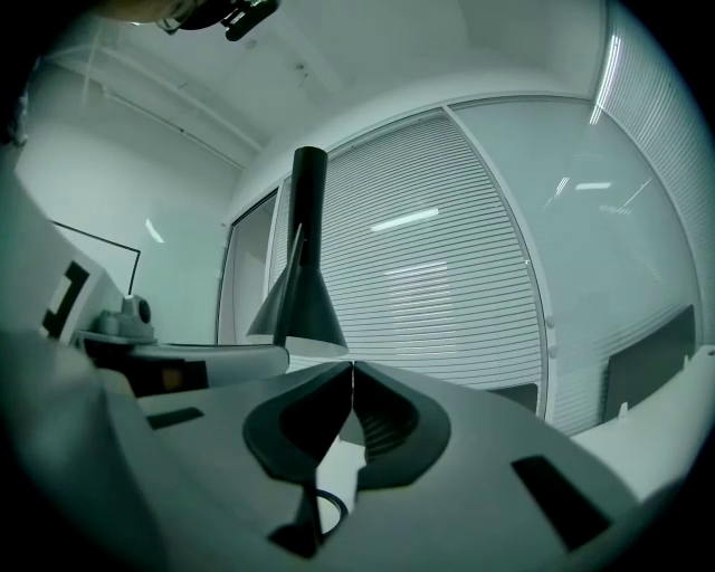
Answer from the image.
<question>is the spot at pixel (264,186) more distant from the lens than the spot at pixel (255,172)</question>
<answer>No</answer>
<question>How much extra distance from the camera does the spot at pixel (216,333) have compared with the spot at pixel (313,323)?</question>
<answer>I'd say 1.12 m.</answer>
<question>How distant is the spot at pixel (264,158) from the spot at pixel (429,259)?</question>
<answer>They're about 2.14 m apart.</answer>
<question>I'd like to know the distance between the spot at pixel (313,323) and the spot at pixel (264,186).</question>
<answer>Looks like 1.67 m.</answer>
<question>which one closer to camera, the spot at pixel (429,259) or the spot at pixel (207,242)?</question>
<answer>The spot at pixel (429,259), it seems.</answer>
<question>What's the depth to the spot at pixel (264,158)?</question>
<answer>Maybe 1.54 m.</answer>
<question>How far is the spot at pixel (216,333) located from the spot at pixel (207,242)?</question>
<answer>It's about 0.91 m.</answer>
